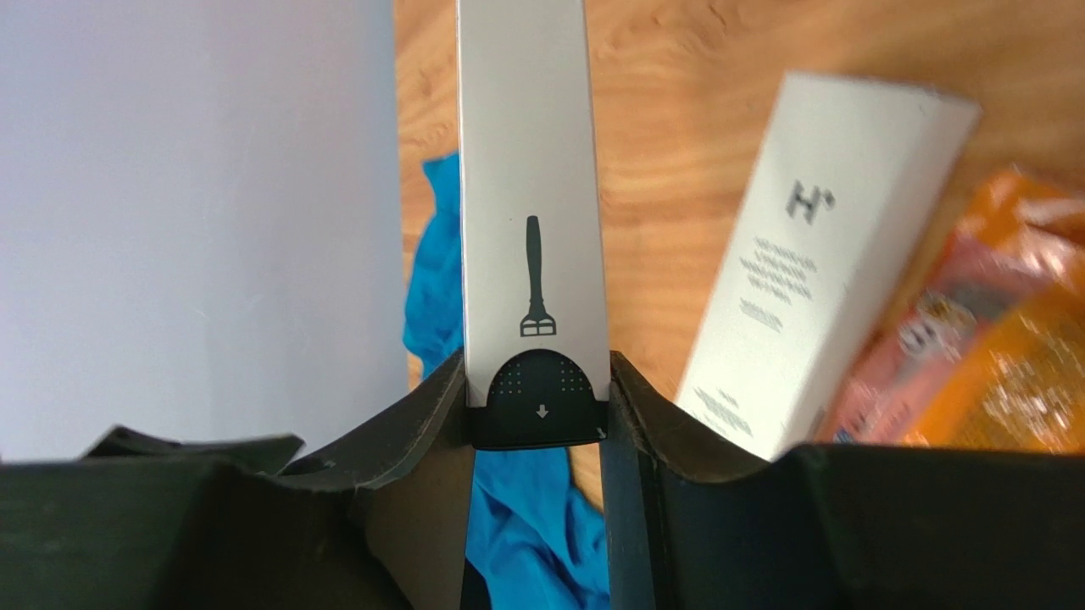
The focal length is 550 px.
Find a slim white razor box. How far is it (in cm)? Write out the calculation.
Location: (865, 136)
Opposite edges: (738, 217), (892, 292)
Apparent size = sqrt((892 - 738)**2 + (292 - 217)**2) = 171 px
True size ~ 6.3 cm
Depth = focal length * true size / apparent size = 550 * 6.3 / 171 = 20.3 cm
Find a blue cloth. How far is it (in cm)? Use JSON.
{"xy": [536, 535], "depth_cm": 44.8}
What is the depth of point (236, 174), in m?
0.655
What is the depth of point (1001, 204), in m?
0.177
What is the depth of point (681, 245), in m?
0.307
